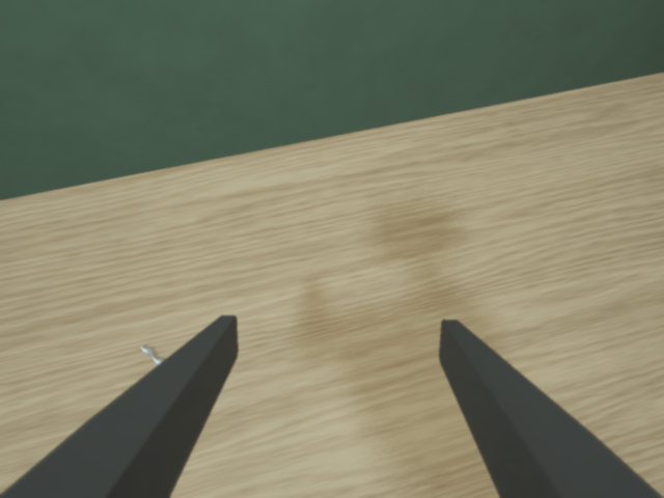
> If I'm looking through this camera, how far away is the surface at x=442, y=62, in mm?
601
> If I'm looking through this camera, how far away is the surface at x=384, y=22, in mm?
519
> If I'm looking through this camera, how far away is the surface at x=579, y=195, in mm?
304
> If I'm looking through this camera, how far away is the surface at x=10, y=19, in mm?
409
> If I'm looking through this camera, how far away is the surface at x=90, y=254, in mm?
276
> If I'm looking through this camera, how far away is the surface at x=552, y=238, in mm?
287
